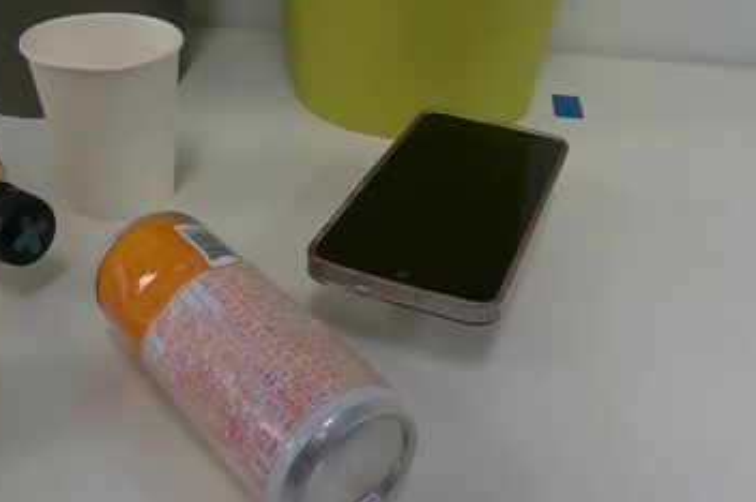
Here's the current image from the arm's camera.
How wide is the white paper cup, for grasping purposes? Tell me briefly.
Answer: 0.059 m, roughly.
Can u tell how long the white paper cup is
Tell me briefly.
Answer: 0.100 m.
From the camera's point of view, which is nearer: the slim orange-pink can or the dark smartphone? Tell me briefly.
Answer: Closer: the slim orange-pink can
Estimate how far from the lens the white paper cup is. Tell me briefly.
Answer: 0.371 m from the camera.
